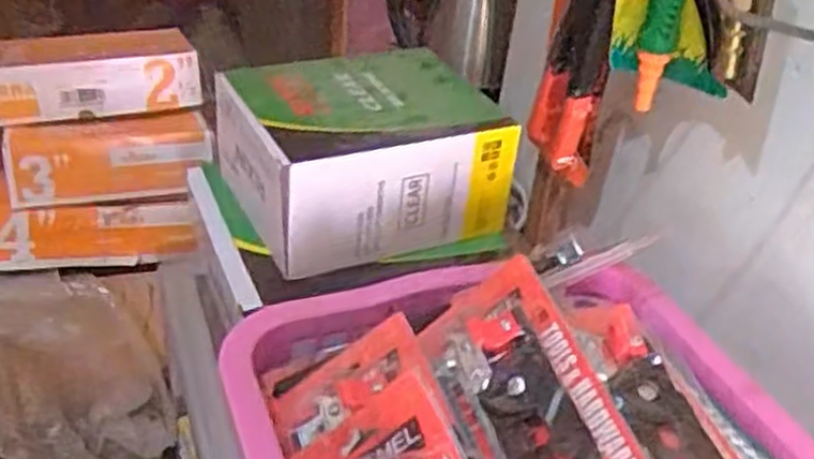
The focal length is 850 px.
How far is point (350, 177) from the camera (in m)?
0.63
